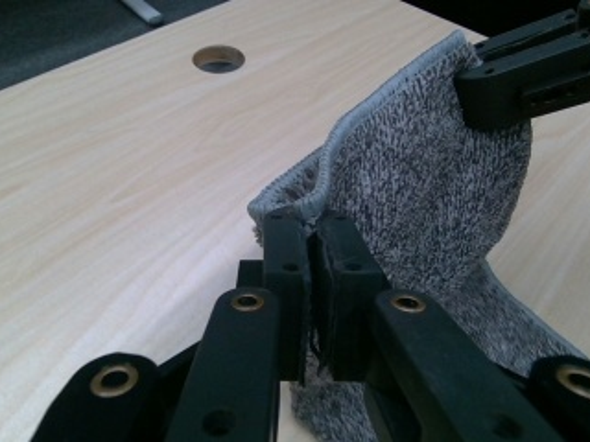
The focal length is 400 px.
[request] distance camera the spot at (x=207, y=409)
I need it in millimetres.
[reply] 46mm.
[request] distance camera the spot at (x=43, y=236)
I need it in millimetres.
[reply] 241mm.
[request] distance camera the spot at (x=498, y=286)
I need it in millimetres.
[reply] 239mm.
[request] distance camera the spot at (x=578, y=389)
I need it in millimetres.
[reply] 55mm.
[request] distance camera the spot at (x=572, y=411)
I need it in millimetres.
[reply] 52mm.
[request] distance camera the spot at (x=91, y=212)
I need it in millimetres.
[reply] 255mm.
